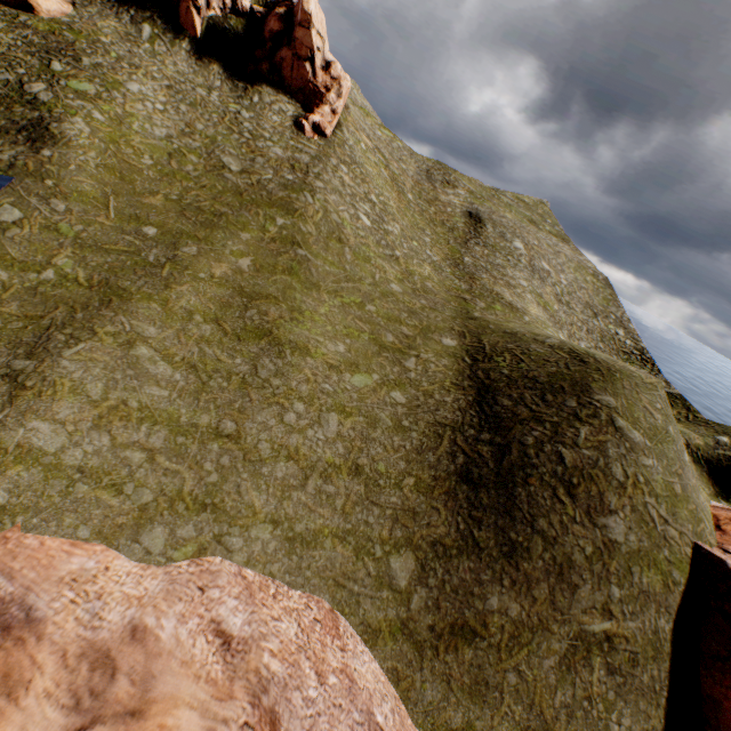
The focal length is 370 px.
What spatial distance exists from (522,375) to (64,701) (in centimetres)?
2417

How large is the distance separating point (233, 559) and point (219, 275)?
1571 centimetres

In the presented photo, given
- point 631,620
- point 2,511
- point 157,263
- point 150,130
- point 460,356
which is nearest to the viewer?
point 2,511

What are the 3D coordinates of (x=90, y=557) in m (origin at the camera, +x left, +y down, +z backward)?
(9.31, 6.52, -12.39)

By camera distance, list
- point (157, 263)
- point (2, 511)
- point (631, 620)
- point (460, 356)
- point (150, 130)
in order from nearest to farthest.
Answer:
1. point (2, 511)
2. point (631, 620)
3. point (157, 263)
4. point (460, 356)
5. point (150, 130)

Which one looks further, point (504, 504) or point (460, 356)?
point (460, 356)

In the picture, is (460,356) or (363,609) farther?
(460,356)

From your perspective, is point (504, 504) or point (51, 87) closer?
point (504, 504)

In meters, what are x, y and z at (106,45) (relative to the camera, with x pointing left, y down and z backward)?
(20.91, -25.90, -29.55)

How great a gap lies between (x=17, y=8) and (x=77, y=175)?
18801 millimetres

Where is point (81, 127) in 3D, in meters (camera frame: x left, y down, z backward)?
(18.63, -15.63, -23.98)

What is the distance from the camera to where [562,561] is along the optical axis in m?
17.1

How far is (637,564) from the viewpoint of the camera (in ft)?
58.4

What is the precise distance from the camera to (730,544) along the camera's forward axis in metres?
20.8

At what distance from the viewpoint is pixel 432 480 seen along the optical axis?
19047 mm

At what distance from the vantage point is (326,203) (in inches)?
1218

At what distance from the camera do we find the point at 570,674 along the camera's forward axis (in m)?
15.5

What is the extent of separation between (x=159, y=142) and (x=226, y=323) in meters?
17.9

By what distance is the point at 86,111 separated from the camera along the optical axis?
25.0 m

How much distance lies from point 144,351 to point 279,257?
37.1 feet

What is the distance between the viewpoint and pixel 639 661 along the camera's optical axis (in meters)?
16.4

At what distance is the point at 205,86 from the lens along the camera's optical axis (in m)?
33.4

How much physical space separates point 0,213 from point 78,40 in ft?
64.7
